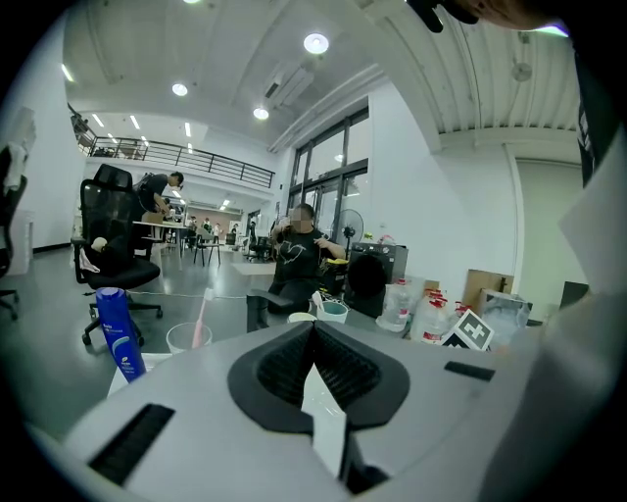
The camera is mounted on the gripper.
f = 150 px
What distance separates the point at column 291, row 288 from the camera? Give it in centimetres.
124.6
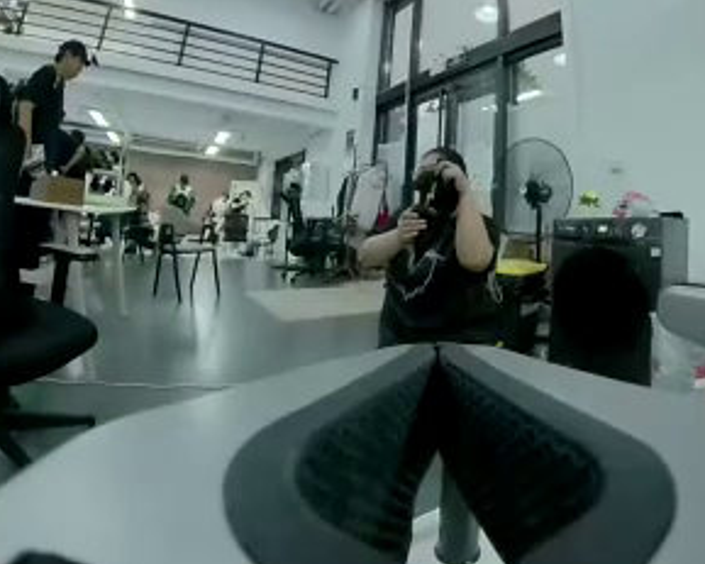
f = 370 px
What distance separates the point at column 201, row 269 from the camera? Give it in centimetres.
480.9
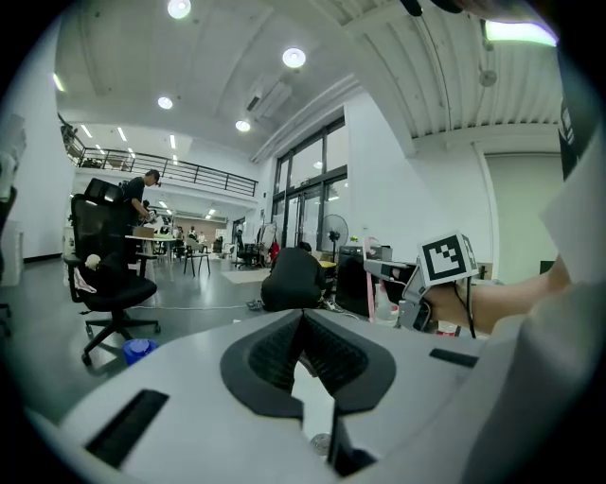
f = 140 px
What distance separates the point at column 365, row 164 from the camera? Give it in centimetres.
255.7
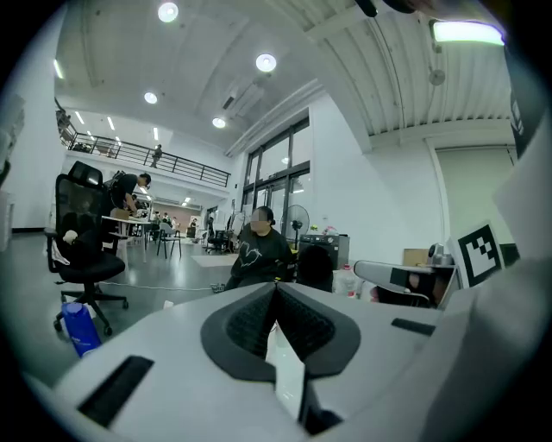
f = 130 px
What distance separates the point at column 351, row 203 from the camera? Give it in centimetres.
218.0
